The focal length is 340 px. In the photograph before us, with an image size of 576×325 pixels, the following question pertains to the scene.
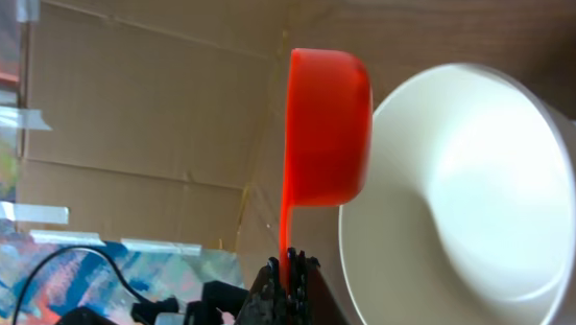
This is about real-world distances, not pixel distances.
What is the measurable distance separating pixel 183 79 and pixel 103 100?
206 millimetres

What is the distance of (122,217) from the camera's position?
0.962 meters

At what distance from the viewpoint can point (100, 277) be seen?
3.266 ft

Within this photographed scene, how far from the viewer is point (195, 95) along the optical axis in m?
0.900

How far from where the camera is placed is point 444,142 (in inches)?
9.66

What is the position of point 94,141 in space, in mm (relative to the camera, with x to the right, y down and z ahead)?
(-510, -55, 876)

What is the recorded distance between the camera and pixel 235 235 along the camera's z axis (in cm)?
106.1

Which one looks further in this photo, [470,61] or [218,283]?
[218,283]

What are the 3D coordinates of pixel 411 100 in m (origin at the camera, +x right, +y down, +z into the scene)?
(0.081, -0.040, 0.225)

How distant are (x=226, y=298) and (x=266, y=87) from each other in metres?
0.677

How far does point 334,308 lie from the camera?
0.218 ft

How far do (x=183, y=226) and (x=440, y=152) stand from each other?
35.36 inches

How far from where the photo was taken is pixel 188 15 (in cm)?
83.8

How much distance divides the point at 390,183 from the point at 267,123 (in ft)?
2.209

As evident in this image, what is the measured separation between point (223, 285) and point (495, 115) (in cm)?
30.8

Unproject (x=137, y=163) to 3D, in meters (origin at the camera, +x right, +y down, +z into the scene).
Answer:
(-0.416, 0.003, 0.921)

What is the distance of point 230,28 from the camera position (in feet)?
2.863

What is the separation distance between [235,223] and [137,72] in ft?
1.671

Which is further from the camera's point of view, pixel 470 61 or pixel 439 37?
pixel 439 37

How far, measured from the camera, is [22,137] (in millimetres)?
832

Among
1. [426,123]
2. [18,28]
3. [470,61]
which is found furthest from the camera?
[18,28]

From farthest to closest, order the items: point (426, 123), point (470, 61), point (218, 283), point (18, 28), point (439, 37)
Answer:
point (18, 28) > point (218, 283) > point (439, 37) > point (470, 61) > point (426, 123)
